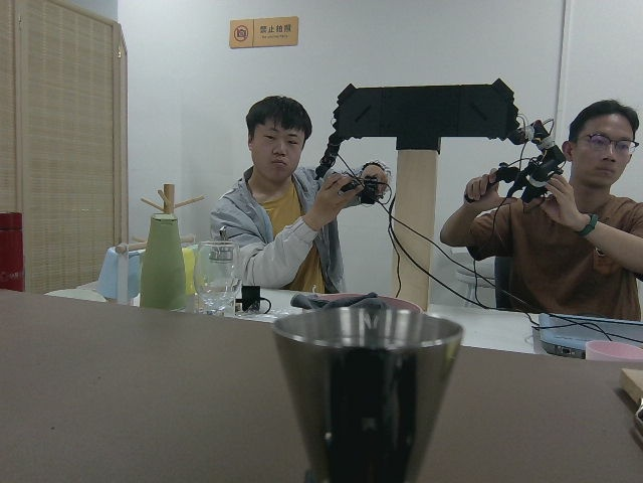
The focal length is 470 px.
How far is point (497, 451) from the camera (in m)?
0.323
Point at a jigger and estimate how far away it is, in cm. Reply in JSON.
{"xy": [365, 412], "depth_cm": 22.2}
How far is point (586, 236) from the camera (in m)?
1.266
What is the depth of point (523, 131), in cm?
110.6
